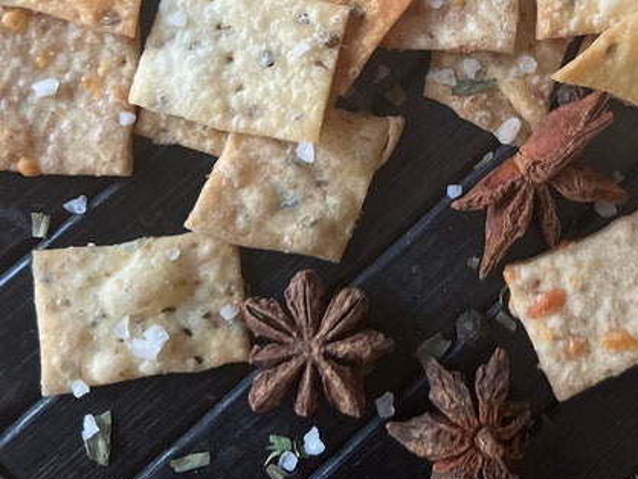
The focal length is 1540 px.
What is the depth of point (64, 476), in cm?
29.3
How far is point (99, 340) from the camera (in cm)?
29.1
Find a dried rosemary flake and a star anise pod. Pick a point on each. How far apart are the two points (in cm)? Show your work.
Dried rosemary flake: pixel (99, 440), depth ≈ 29.3 cm
Star anise pod: pixel (541, 176), depth ≈ 29.3 cm
Gap in the image plane ≈ 9.8 cm
Depth gap = 29.3 − 29.3 = 0.0 cm
Total distance = √(gap in the image plane² + depth gap²) = √(9.8² + 0.0²) = 9.8 cm
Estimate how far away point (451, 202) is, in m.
0.301
